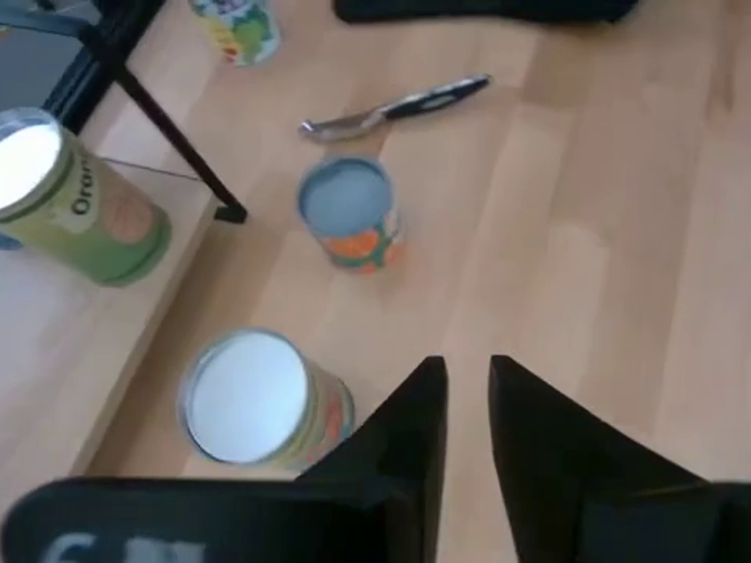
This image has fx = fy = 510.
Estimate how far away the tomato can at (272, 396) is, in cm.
23.4
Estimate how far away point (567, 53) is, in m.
0.424
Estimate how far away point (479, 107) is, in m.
0.415
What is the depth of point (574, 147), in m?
0.388
